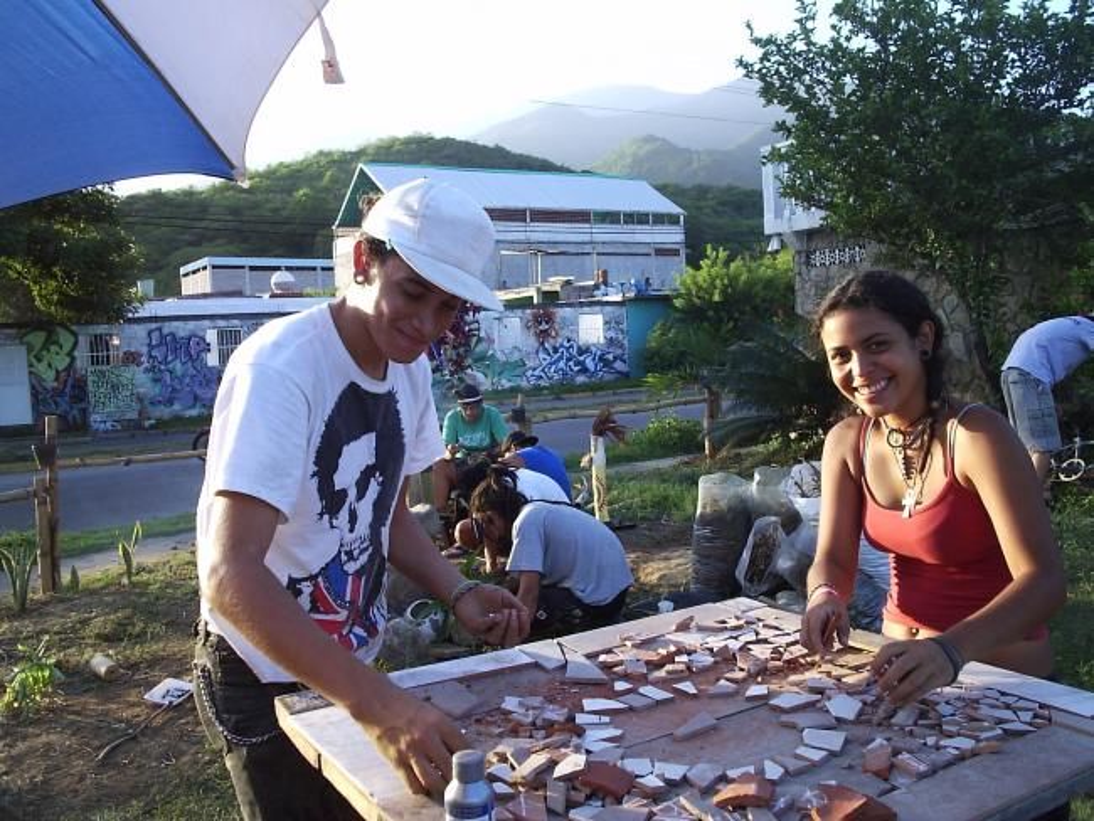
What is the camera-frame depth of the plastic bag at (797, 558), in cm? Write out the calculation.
Edge pixels: (806, 521), (791, 589)
Real size across the line of sight ≈ 36.5 cm
Size in pixels = √((806 - 791)² + (589 - 521)²) = 70 px
Focal length ≈ 950 px
Depth = focal length × real size / size in pixels = 950 × 36.5 / 70 = 495.4 cm
